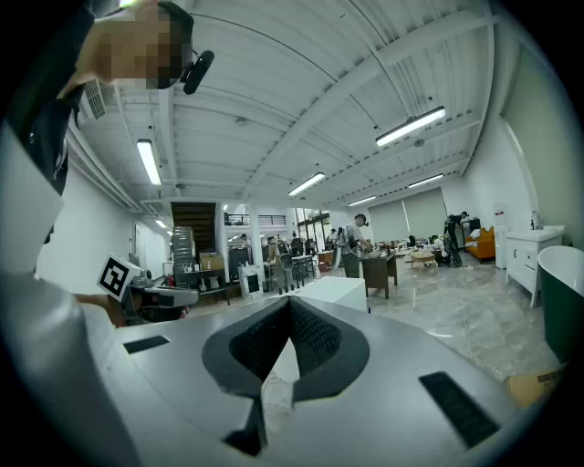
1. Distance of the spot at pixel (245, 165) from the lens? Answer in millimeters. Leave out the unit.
2582
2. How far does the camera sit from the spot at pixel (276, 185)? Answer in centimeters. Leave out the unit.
368.4
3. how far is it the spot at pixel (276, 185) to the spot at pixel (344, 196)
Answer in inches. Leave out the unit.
118.8
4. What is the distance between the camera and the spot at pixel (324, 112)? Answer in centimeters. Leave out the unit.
136.0
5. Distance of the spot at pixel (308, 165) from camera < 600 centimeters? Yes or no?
yes
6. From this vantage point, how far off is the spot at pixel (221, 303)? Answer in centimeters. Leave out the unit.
285.3
